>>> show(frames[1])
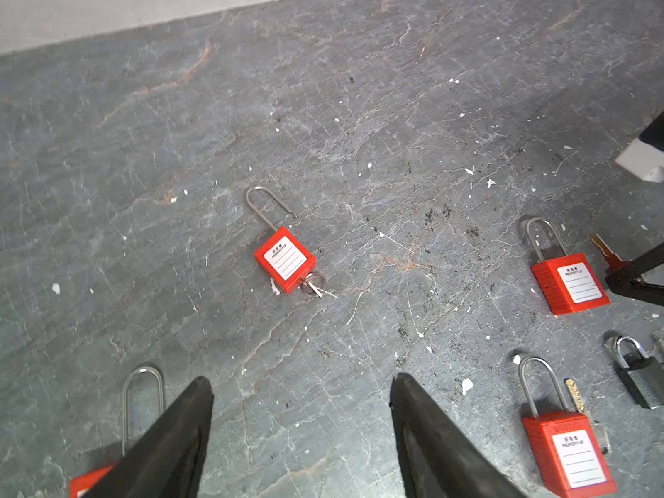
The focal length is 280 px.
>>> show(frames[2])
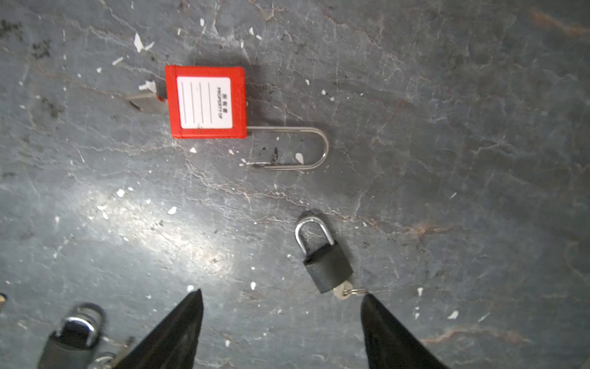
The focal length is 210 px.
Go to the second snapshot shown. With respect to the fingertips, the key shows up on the left side of the frame.
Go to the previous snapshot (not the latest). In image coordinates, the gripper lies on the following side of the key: left.
